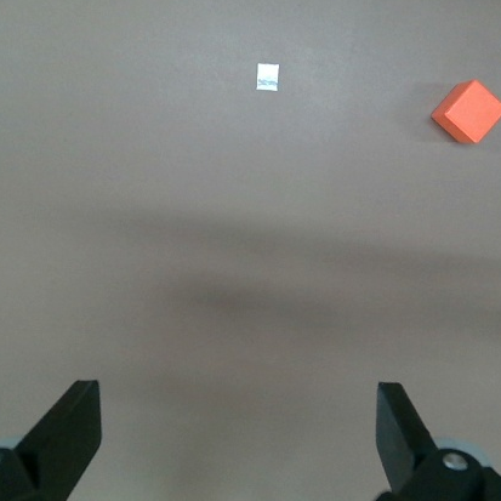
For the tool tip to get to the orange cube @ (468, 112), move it 22 centimetres right, 14 centimetres up and 35 centimetres forward.
